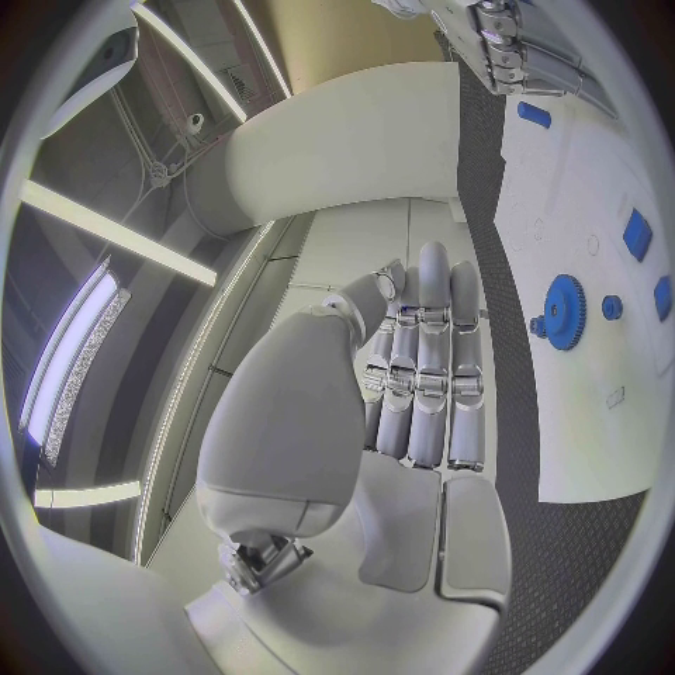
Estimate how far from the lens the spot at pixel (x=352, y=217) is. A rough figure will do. ~156 centimeters
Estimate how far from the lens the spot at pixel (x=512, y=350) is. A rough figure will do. ~24 centimeters
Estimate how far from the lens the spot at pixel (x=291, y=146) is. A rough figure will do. ~95 centimeters
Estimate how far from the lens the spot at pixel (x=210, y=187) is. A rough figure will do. ~125 centimeters
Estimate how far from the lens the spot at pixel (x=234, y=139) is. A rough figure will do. ~95 centimeters
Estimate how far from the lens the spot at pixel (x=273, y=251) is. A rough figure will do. ~216 centimeters
